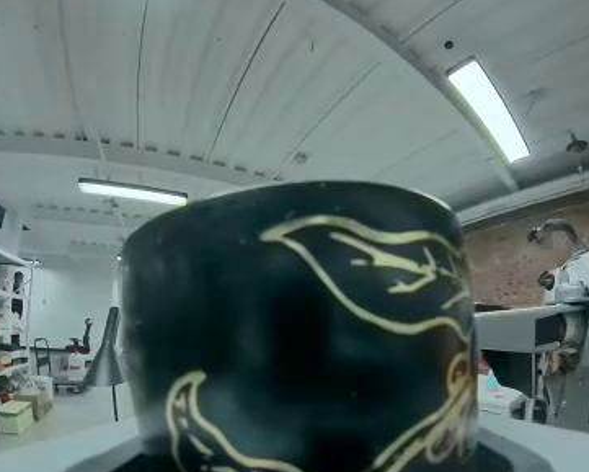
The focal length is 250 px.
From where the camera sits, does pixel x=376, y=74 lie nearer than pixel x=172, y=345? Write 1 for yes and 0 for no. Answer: 0
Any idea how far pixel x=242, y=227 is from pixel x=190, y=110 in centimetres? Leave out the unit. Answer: 225
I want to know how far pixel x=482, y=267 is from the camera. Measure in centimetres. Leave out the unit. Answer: 271
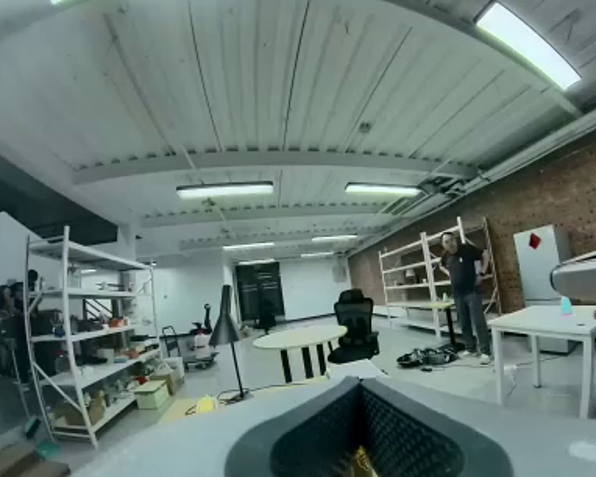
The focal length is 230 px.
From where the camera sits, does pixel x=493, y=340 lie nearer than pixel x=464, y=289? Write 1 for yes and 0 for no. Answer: 1
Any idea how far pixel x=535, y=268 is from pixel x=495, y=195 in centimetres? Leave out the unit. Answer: 158
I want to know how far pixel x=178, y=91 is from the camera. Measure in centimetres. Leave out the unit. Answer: 178
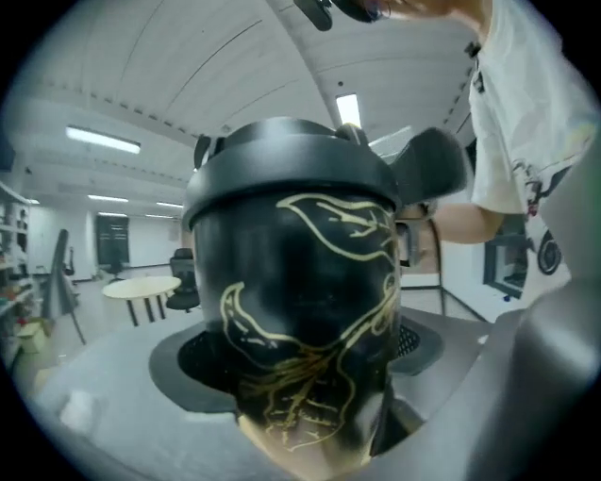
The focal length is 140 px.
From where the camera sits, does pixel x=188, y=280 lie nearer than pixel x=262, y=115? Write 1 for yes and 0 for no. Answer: 0
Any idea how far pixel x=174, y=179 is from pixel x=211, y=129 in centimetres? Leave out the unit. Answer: 219
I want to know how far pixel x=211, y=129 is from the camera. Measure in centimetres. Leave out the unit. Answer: 155
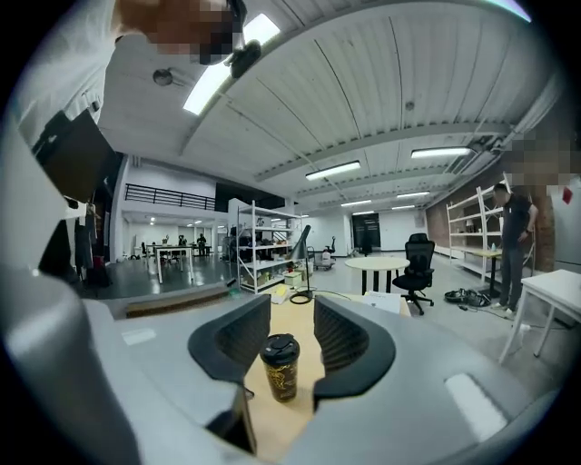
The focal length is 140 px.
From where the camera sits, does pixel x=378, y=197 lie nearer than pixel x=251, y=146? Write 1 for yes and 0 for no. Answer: 0
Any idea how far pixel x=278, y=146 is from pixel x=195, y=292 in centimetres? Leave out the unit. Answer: 309
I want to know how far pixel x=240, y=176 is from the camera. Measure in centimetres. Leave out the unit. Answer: 298
